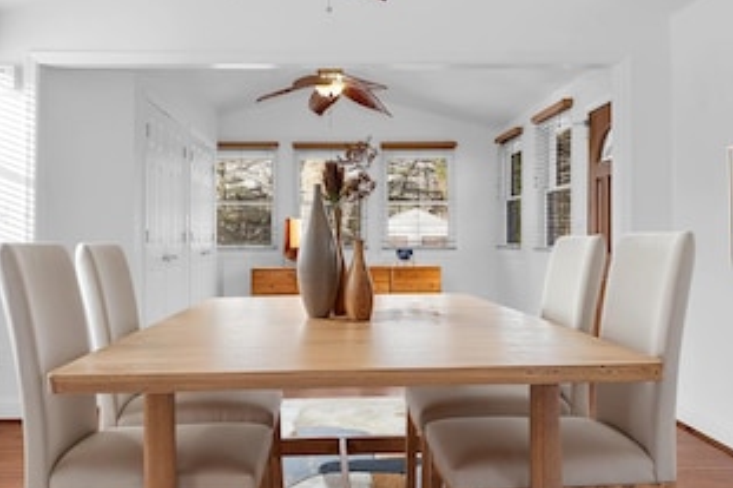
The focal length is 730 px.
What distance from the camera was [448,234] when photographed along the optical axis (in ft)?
27.8

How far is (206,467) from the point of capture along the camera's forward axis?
167 cm

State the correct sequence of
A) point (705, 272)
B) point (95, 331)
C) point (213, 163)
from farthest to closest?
point (213, 163) → point (705, 272) → point (95, 331)

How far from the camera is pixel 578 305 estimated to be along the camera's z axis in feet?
8.31

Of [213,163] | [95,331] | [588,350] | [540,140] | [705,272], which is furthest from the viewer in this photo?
[213,163]

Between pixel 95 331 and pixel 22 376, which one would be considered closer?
pixel 22 376

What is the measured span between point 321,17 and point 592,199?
8.36 feet

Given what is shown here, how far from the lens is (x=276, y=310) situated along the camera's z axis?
8.81ft

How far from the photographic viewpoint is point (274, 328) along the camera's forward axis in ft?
6.85

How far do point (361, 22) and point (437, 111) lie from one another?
13.7 feet

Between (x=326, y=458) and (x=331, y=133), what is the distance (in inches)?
208

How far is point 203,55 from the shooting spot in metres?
4.22

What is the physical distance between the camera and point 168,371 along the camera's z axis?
1369mm

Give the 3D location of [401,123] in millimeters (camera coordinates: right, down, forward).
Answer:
(398, -1391, 8414)

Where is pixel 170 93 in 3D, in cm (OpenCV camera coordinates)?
(-160, -123, 586)

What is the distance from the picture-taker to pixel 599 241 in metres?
2.57

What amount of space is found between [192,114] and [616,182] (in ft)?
13.1

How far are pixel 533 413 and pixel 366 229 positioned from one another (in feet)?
22.7

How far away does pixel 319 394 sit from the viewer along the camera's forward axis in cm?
493

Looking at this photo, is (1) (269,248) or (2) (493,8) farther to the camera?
(1) (269,248)

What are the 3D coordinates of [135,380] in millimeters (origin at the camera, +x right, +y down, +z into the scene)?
(-432, 254, 1352)

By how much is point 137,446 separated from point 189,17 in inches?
120

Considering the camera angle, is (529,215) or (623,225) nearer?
(623,225)
